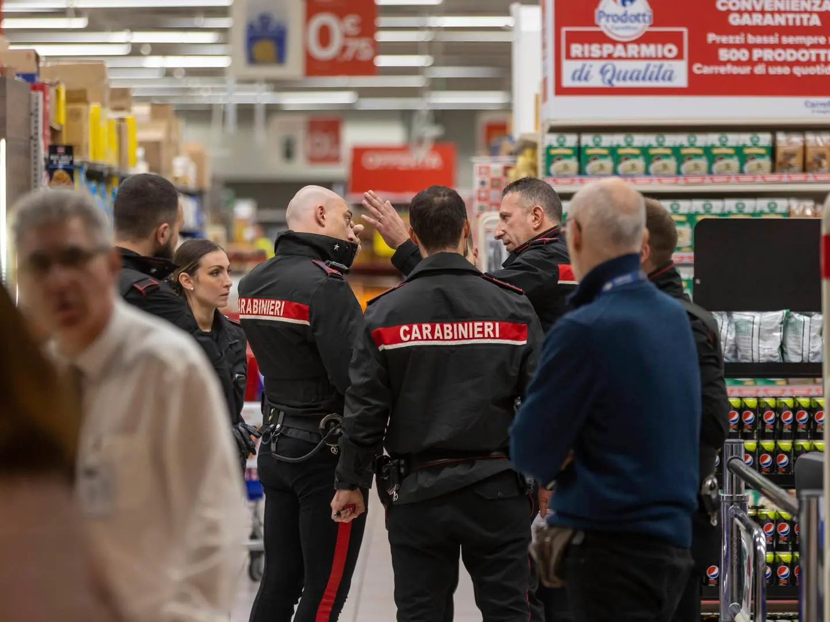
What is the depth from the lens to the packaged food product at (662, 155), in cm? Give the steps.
Opposite edges: (662, 133), (662, 176)
Physical span across the line of sight ~ 23.0 cm
Apparent span = 176 - 133 = 43 px
Focal length ~ 2150 px
Distance = focal length * physical span / apparent span = 2150 * 23.0 / 43 = 1150.0 cm
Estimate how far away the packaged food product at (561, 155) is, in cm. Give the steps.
Opposite edges: (561, 133), (561, 177)
Physical span across the line of sight ~ 23.7 cm
Apparent span = 177 - 133 = 44 px
Distance = focal length * physical span / apparent span = 2150 * 23.7 / 44 = 1158.1 cm
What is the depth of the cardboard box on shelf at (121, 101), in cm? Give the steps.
Opposite edges: (120, 87), (120, 111)
Physical span across the line of sight ~ 20.0 cm
Apparent span = 111 - 87 = 24 px
Distance = focal length * physical span / apparent span = 2150 * 20.0 / 24 = 1791.7 cm
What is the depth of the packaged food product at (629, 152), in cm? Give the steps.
Opposite edges: (629, 133), (629, 176)
Physical span across the line of sight ~ 23.3 cm
Apparent span = 176 - 133 = 43 px
Distance = focal length * physical span / apparent span = 2150 * 23.3 / 43 = 1165.0 cm
